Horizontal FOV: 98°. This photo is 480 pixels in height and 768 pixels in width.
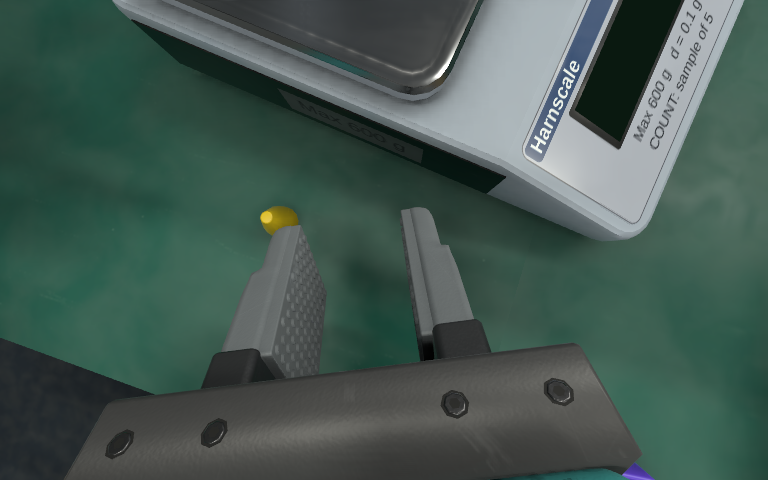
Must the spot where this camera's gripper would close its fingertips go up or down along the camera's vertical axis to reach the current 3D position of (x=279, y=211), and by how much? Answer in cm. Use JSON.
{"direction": "up", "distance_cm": 2.0}

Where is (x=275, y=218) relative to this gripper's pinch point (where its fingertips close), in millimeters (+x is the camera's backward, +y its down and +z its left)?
(-35, -17, 44)

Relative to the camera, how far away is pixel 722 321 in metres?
0.17

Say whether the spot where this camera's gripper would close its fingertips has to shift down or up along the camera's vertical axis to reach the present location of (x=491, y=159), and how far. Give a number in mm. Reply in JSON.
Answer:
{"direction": "up", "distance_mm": 37}

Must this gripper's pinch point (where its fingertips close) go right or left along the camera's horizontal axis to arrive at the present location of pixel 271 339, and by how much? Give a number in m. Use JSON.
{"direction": "left", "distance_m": 0.018}

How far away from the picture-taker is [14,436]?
3.159 feet

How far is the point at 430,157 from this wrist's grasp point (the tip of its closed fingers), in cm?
5.5

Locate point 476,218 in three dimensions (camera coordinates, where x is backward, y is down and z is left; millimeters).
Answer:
(-179, -11, -49)

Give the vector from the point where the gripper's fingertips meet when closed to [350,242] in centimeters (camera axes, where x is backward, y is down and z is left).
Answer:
(-5.2, -0.5, 0.9)

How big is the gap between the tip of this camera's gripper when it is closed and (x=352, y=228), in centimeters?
5.4

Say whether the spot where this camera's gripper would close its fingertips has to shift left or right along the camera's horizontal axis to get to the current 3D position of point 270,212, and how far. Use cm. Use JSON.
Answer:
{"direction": "left", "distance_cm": 4.6}

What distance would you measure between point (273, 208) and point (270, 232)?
13 millimetres

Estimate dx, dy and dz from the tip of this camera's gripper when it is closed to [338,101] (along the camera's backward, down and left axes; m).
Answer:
(-0.004, -0.062, 0.009)

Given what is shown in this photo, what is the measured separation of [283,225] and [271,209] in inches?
0.39

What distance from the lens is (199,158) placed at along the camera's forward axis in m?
0.19

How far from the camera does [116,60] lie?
0.20m

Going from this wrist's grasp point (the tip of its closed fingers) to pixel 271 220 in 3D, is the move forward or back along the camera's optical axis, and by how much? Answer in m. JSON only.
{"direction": "forward", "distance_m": 0.033}

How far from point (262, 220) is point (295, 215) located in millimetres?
23

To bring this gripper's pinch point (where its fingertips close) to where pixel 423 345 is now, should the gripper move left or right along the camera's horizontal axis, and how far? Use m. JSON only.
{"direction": "right", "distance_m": 0.019}

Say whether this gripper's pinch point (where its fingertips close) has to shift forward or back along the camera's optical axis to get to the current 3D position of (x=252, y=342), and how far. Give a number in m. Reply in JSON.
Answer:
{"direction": "back", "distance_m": 0.049}
